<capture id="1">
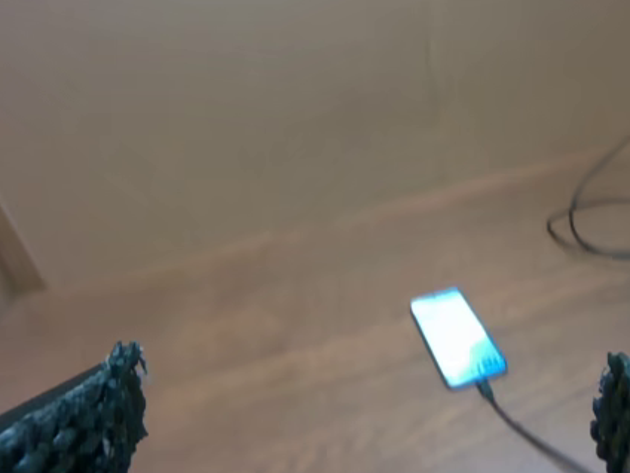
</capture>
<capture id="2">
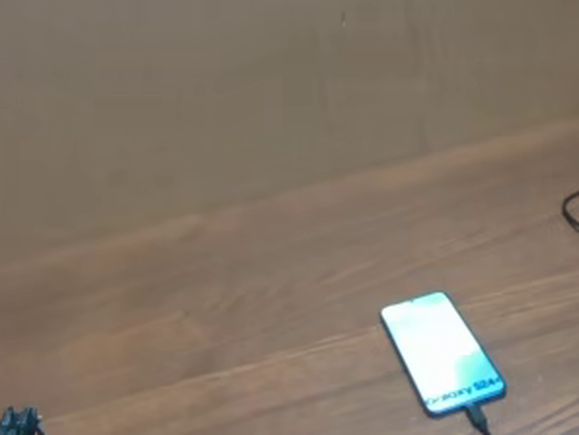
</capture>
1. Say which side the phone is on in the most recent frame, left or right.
Right.
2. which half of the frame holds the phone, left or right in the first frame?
Right.
